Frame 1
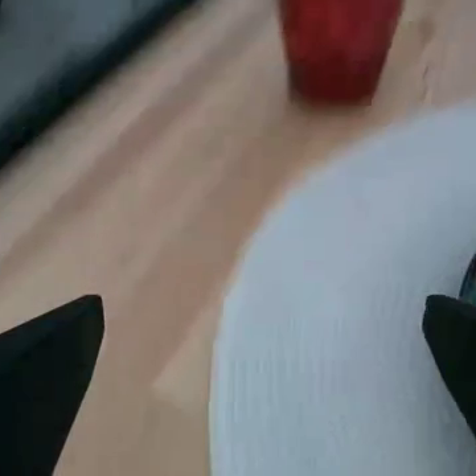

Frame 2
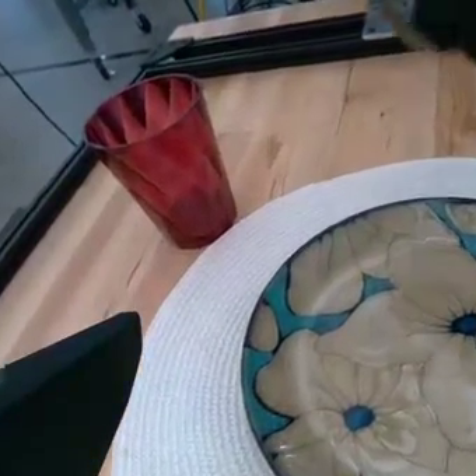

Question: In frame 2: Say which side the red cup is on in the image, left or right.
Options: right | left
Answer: left

